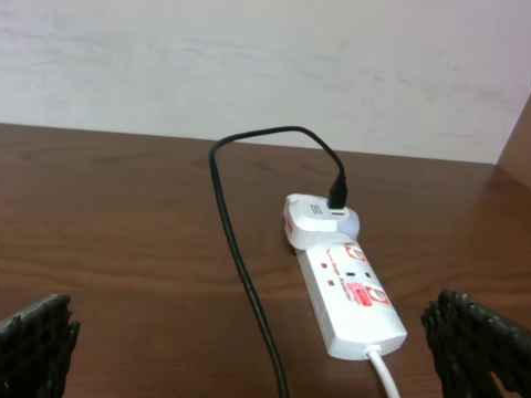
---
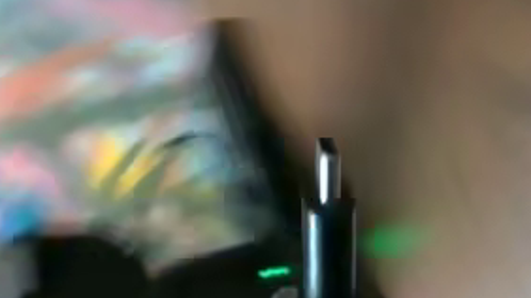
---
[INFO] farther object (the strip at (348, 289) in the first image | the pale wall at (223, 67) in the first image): The pale wall.
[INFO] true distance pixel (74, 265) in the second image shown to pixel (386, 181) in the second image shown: 15.9 centimeters.
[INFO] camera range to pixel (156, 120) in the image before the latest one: 58.5 centimeters.
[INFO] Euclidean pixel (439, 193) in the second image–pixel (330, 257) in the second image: 18.0 centimeters.
